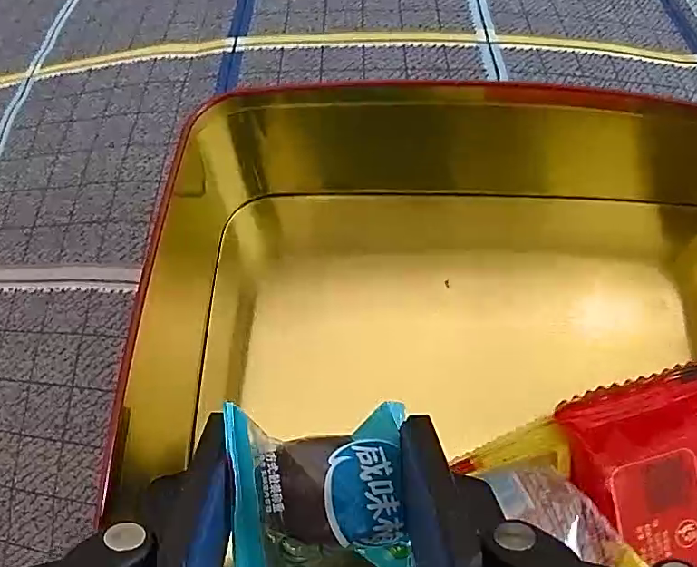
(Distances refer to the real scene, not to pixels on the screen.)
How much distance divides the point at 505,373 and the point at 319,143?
8.0cm

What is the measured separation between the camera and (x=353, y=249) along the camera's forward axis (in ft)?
0.542

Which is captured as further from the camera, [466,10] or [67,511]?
[466,10]

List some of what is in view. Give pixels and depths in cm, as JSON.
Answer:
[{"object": "gold-lined tin", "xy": [506, 145], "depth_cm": 14.8}, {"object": "small blue-wrapped snack", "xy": [325, 490], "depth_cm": 10.5}, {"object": "red packet", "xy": [678, 490], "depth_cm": 11.4}]

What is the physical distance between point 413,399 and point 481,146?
7.1cm

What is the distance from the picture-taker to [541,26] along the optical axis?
0.698 feet

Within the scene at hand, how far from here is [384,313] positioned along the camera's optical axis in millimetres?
156

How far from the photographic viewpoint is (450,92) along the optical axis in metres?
0.131

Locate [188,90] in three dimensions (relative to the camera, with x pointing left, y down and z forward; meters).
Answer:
(0.062, -0.076, 0.204)

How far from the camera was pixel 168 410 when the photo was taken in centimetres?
11.9

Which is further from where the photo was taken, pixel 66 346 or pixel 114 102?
pixel 114 102

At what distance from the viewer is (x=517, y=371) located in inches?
5.76

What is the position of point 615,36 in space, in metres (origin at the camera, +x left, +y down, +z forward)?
(-0.119, -0.109, 0.210)

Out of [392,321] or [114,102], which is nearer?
[392,321]

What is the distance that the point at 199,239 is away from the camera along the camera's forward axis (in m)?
0.141

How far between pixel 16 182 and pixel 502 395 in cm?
19.1

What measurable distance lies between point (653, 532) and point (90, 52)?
0.279 meters

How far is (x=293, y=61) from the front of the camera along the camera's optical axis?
0.680ft
